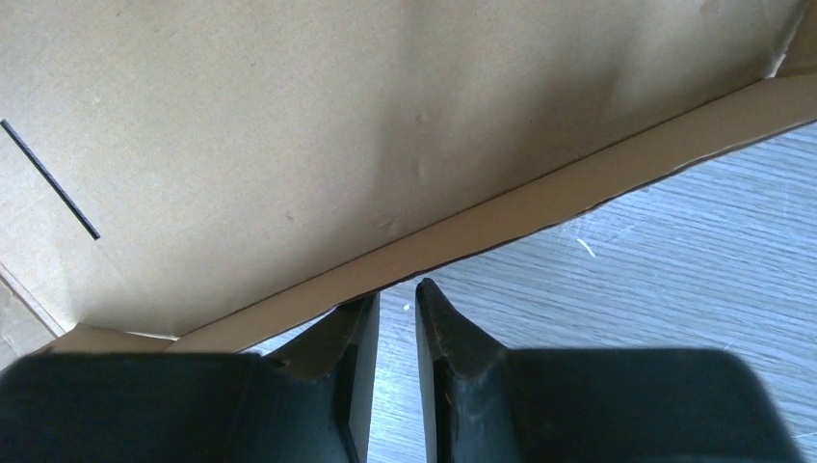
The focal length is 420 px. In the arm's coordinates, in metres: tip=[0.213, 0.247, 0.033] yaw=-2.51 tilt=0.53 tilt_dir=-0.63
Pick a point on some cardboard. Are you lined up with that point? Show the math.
Cardboard: at (262, 137)
Spot straight below the gripper: (397, 281)
Error right in the image ≈ -0.056 m
Error up in the image ≈ 0.049 m
Image right, in the arm's axes = (cos(yaw), sin(yaw)) = (cos(-2.51), sin(-2.51)) = (-0.807, -0.590)
Image up, in the arm's axes = (-sin(yaw), cos(yaw)) = (0.590, -0.807)
Move = error right * image right + error up * image up = -0.056 * (-0.807, -0.590) + 0.049 * (0.590, -0.807) = (0.074, -0.007) m
Target = tip + move = (0.213, 0.247) + (0.074, -0.007) = (0.287, 0.240) m
Length of the move = sqrt(0.074^2 + (-0.007)^2) = 0.074 m
Lined up (within 0.02 m)? 0.074 >= 0.02, so no
